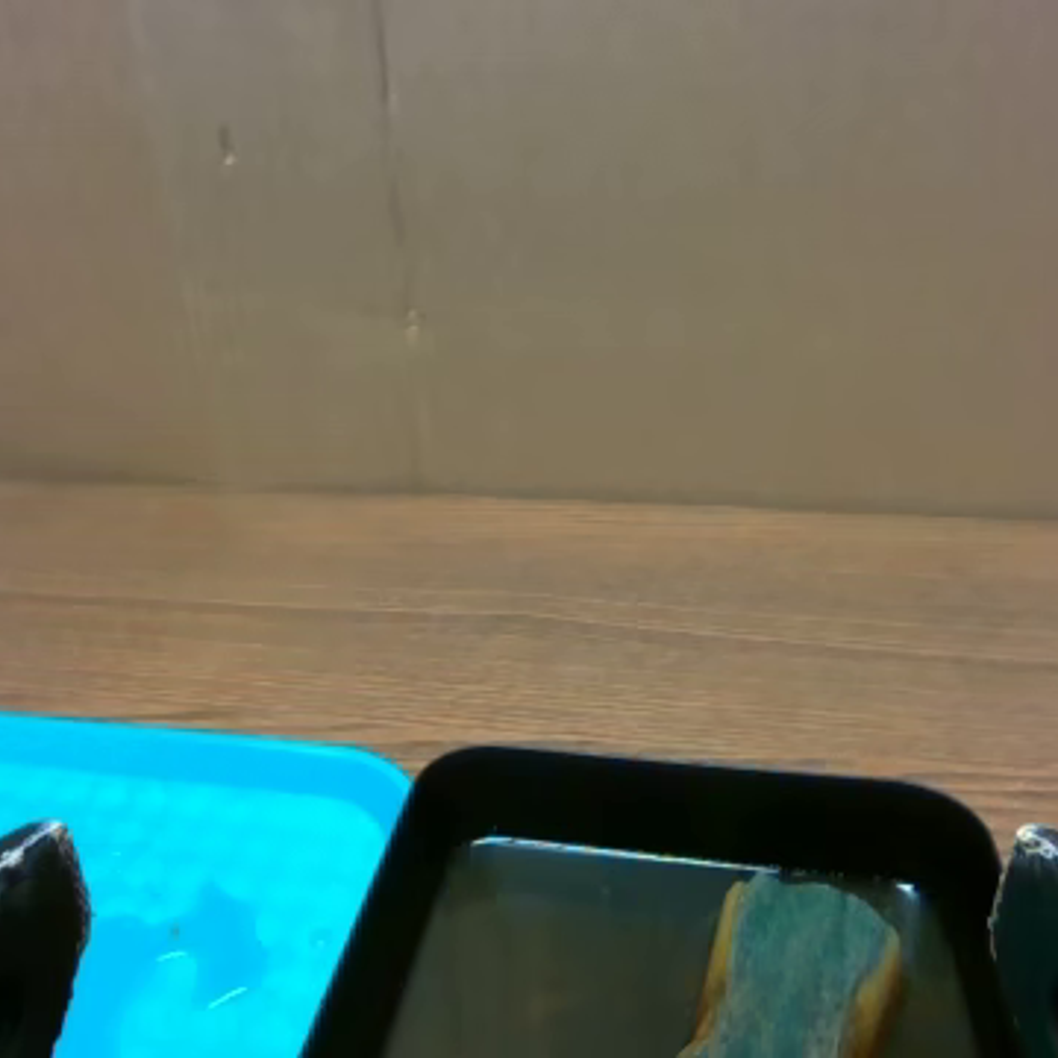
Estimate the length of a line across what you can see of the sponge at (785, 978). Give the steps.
True size ≈ 5.0 cm
Edge pixels: (711, 958), (890, 1007)
Size in pixels = √((890 - 711)² + (1007 - 958)²) = 186 px
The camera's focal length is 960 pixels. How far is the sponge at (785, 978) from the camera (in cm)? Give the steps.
Distance = focal length · true size / size in pixels = 960 · 5.0 / 186 = 25.8 cm
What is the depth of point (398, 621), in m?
0.51
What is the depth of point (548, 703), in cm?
43.9
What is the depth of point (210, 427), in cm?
67.1
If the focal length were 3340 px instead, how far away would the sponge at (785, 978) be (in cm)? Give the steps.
Distance = focal length · true size / size in pixels = 3340 · 5.0 / 186 = 89.8 cm
